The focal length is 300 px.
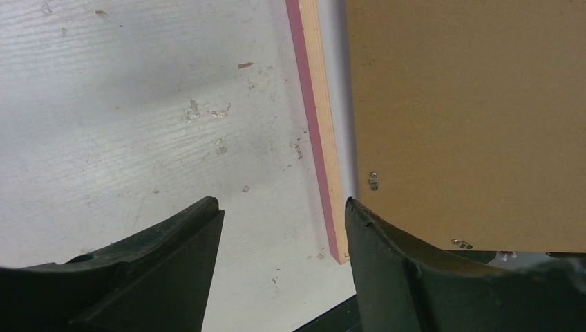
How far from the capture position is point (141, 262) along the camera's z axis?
72 millimetres

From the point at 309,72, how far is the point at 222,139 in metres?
0.09

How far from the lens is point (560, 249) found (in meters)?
0.29

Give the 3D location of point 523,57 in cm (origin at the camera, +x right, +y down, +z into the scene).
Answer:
(17.4, -8.4, 22.2)

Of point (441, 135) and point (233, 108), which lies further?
point (441, 135)

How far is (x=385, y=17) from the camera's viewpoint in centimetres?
22.9

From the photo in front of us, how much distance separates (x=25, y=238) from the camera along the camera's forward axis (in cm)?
21.5

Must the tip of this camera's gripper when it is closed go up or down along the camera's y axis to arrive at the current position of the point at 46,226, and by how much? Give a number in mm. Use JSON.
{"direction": "down", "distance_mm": 25}

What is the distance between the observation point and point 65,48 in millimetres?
182

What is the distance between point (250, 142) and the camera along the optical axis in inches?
10.37

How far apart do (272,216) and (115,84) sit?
180mm

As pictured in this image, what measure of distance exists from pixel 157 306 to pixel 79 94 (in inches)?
6.96

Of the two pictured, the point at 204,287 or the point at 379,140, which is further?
the point at 379,140

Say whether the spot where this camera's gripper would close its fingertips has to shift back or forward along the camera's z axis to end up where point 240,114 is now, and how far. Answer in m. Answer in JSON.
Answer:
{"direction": "forward", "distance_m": 0.100}

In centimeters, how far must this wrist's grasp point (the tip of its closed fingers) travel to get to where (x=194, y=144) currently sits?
12.4

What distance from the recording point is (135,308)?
0.07 meters

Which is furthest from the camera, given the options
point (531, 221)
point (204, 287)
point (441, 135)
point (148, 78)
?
point (531, 221)

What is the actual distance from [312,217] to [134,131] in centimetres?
19.8

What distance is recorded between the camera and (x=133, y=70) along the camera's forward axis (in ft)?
0.66

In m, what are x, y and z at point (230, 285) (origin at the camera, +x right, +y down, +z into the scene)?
(-0.065, 0.124, 0.320)

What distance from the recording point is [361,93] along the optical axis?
0.858 feet

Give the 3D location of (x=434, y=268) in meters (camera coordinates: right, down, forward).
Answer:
(0.031, 0.021, 0.065)

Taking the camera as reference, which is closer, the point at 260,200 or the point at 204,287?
the point at 204,287

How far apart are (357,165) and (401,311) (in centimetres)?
24.0

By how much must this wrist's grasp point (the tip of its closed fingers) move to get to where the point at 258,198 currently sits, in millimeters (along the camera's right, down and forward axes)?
(-27, 11, 142)

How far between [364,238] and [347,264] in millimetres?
313

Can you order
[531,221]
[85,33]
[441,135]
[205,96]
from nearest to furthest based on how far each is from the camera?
[85,33], [205,96], [441,135], [531,221]
